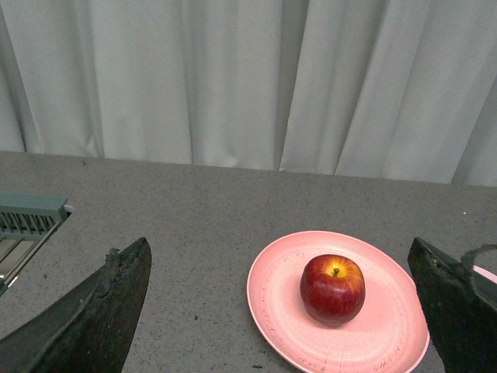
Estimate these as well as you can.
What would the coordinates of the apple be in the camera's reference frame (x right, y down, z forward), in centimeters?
(9.7, 10.2, 35.6)
